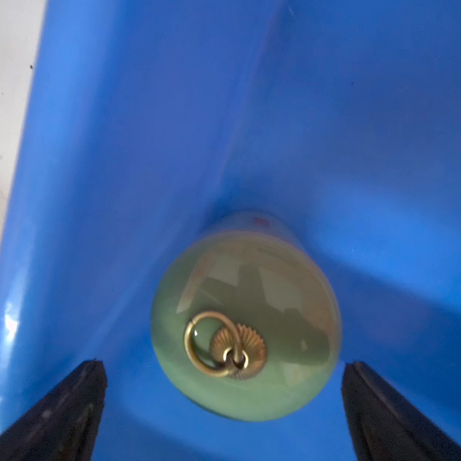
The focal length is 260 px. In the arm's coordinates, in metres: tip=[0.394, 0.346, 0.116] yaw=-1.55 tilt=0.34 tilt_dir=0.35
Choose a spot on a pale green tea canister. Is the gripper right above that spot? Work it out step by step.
Pale green tea canister: pixel (245, 295)
Where the gripper would land: (231, 372)
Offset right in the picture ≈ 0.006 m
Offset up in the picture ≈ 0.028 m
Picture right, in the arm's axes = (cos(yaw), sin(yaw)) = (cos(-1.55), sin(-1.55)) = (0.021, -1.000)
Picture up, in the arm's axes = (-sin(yaw), cos(yaw)) = (1.000, 0.021)
Move = offset right × picture right + offset up × picture up = 0.006 × (0.021, -1.000) + 0.028 × (1.000, 0.021) = (0.028, -0.005) m
Goal = tip + move = (0.394, 0.346) + (0.028, -0.005) = (0.422, 0.341) m
Distance to move = √(0.028² + (-0.005)²) = 0.028 m
Lined up (within 0.02 m)? 0.028 ≥ 0.02, so no
